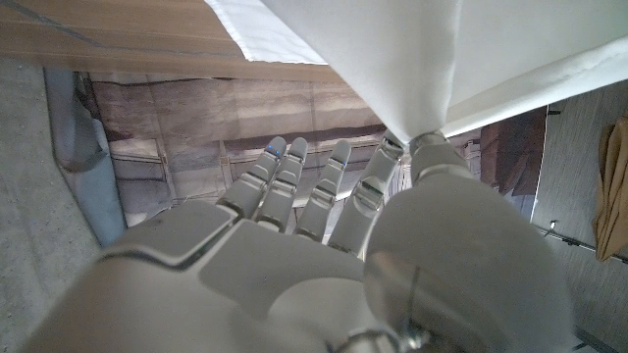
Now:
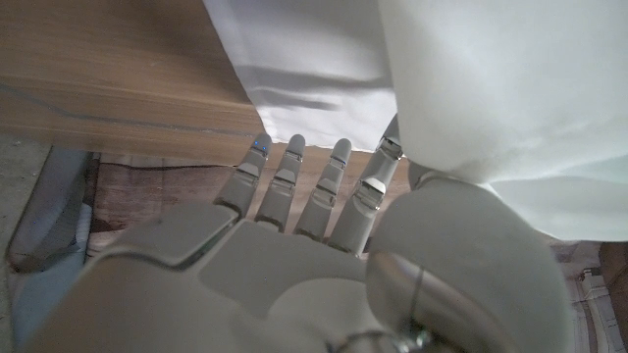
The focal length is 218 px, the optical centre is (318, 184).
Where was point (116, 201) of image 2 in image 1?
[119, 115]
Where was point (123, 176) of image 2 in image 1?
[117, 93]
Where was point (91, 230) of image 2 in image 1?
[109, 140]
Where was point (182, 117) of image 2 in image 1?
[190, 46]
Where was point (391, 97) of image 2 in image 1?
[321, 36]
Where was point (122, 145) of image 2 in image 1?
[119, 65]
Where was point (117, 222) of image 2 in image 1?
[126, 132]
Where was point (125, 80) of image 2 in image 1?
[167, 29]
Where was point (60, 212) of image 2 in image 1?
[77, 126]
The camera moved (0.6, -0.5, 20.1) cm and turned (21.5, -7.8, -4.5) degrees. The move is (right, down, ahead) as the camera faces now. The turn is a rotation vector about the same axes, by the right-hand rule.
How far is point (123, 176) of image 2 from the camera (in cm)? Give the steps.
Match in image 1: (117, 93)
Lens distortion: small, but non-square pixels can throw off triangulation
Estimated depth ≈ 50.4 cm
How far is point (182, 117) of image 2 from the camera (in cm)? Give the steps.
Match in image 1: (190, 46)
Lens distortion: small, but non-square pixels can throw off triangulation
Estimated depth ≈ 24.3 cm
